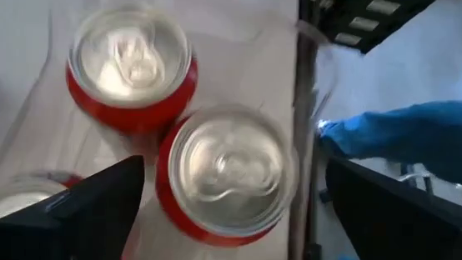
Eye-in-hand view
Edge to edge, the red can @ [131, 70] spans 2.3 inches.
